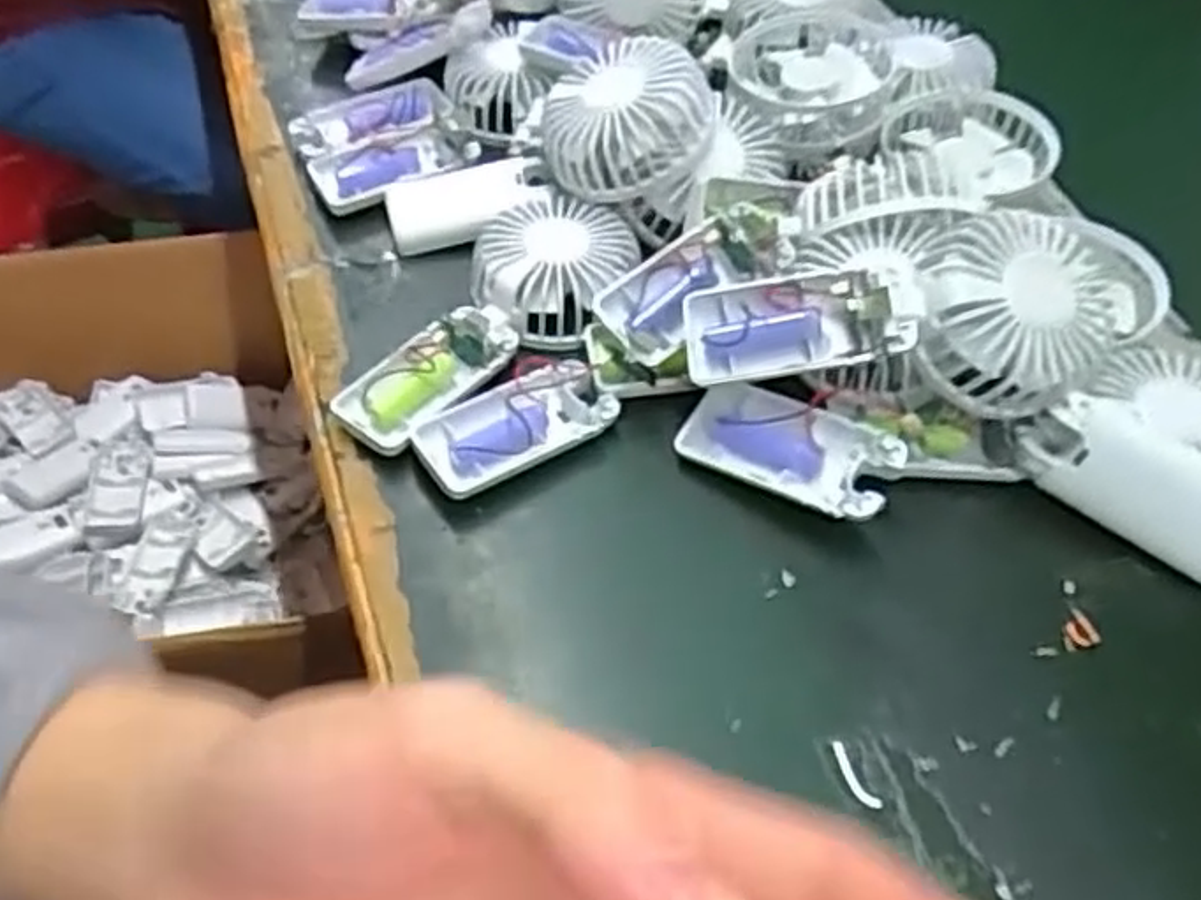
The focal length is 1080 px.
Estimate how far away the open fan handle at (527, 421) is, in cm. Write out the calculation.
Edge pixels: (426, 470), (599, 386)
Physical size ~ 9.0 cm
Size in the image = sqrt((599 - 426)**2 + (470 - 386)**2) = 192 px
Distance from the camera = focal length * physical size / size in the image = 1080 * 9.0 / 192 = 50.6 cm
